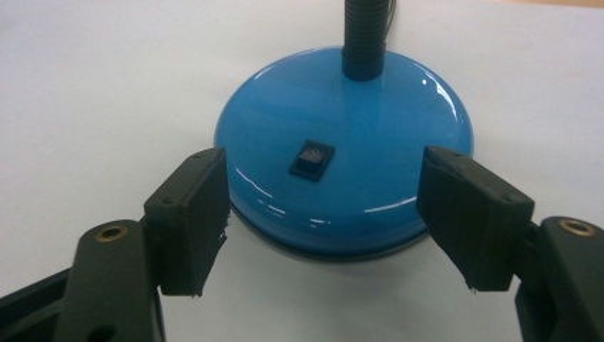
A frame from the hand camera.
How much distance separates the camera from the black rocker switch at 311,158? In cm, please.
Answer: Its depth is about 14.5 cm.
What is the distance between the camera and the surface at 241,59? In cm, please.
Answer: I'd say 25.0 cm.
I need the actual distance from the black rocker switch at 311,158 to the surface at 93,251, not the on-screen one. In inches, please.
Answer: Roughly 3.9 in in a straight line.
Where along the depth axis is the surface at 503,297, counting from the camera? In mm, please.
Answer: 129 mm from the camera.
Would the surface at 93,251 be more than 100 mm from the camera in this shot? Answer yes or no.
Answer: no
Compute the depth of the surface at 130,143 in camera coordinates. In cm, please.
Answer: Roughly 20.2 cm from the viewpoint.
